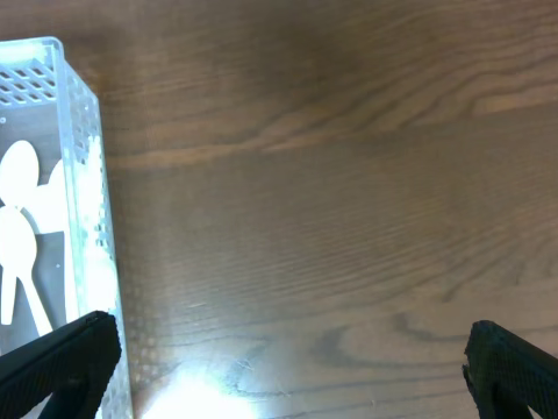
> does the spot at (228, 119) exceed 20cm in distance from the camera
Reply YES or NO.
YES.
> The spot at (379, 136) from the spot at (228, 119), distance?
15.3cm.
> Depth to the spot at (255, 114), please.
37.8cm.
